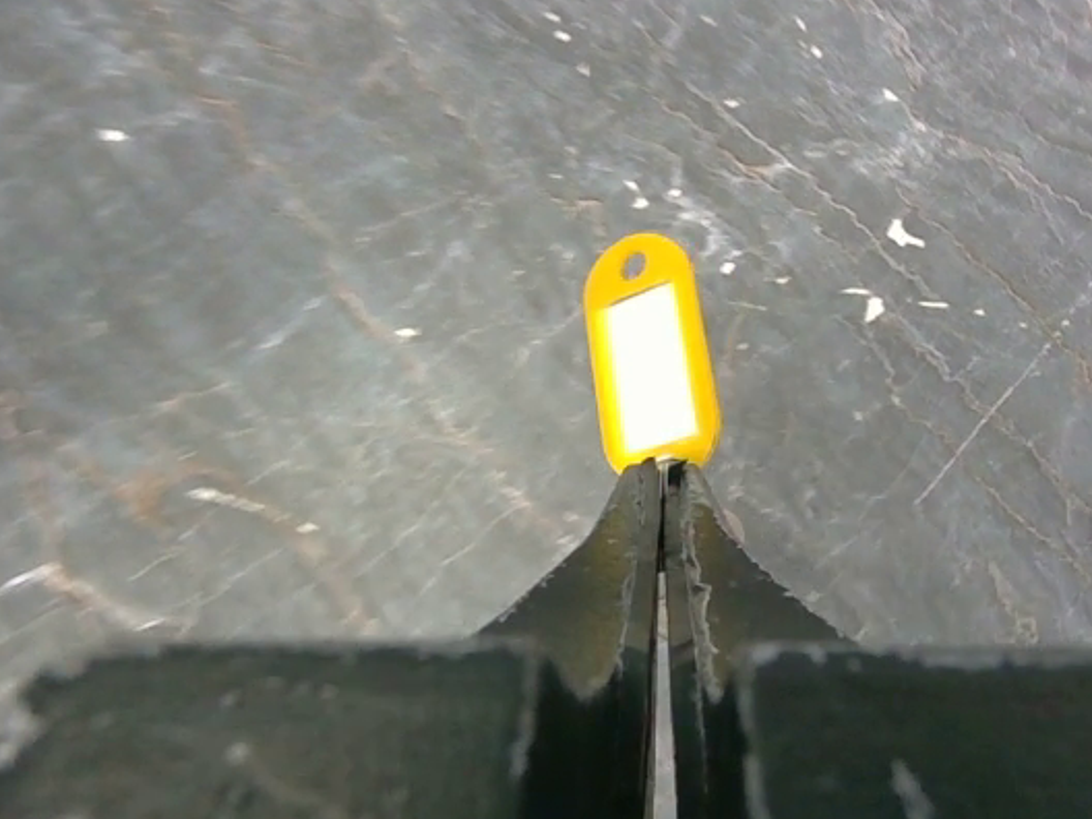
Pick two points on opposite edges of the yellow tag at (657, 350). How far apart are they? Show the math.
True size: about 2.1 cm
Edge pixels: (593, 360), (705, 344)
Size in the image = sqrt((705 - 593)^2 + (360 - 344)^2) = 113 px
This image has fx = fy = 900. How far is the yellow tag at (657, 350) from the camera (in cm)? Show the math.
Depth = focal length * true size / size in the image = 900 * 2.1 / 113 = 16.7 cm
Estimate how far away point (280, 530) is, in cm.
22.4
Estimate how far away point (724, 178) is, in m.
0.26
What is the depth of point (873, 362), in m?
0.24
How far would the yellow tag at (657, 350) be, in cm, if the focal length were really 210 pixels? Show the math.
Depth = focal length * true size / size in the image = 210 * 2.1 / 113 = 3.9 cm
